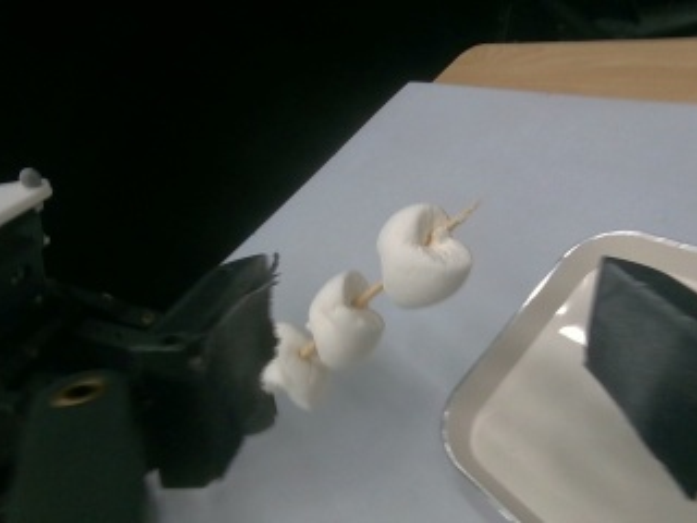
### how far away is the shallow white tray located at (510, 349) from the camera in this shot
Give it in centimeters.
24.4 centimeters

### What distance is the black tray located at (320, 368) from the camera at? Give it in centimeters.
I don't see the black tray anywhere in the frame.

### Find the top marshmallow. Give the pixel, then the depth in centimeters.
(423, 253), 11.1 centimeters

### Which object lies further away from the lens, the point at (519, 234) or the point at (399, 242)?
the point at (519, 234)

